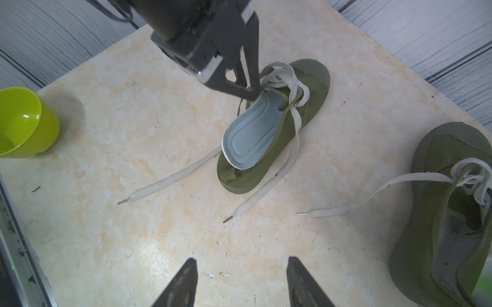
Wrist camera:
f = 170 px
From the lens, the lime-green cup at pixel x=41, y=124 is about 27.8 cm away.
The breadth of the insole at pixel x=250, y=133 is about 5.4 cm.
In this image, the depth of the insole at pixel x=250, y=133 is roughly 22.5 cm.
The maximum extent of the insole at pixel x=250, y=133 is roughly 11.4 cm.
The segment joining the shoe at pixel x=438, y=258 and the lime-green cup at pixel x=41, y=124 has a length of 60.3 cm.
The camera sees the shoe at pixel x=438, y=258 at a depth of 21.9 cm.
